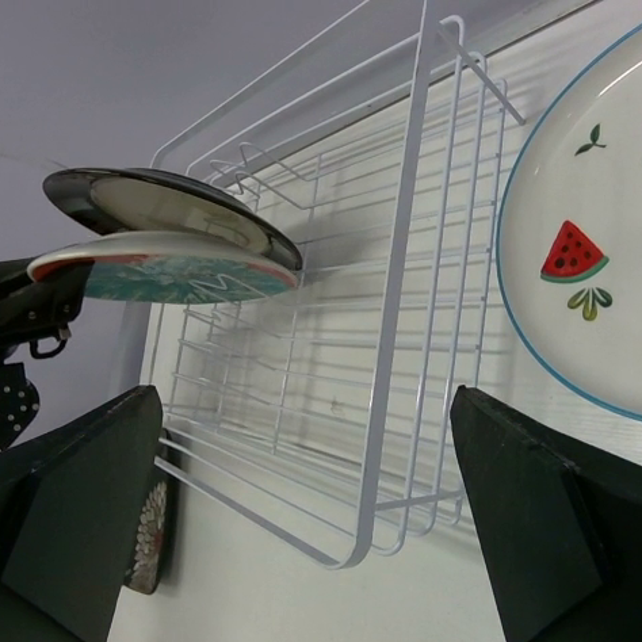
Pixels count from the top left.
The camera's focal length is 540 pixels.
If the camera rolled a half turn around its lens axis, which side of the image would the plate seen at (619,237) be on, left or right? left
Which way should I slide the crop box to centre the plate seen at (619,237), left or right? right
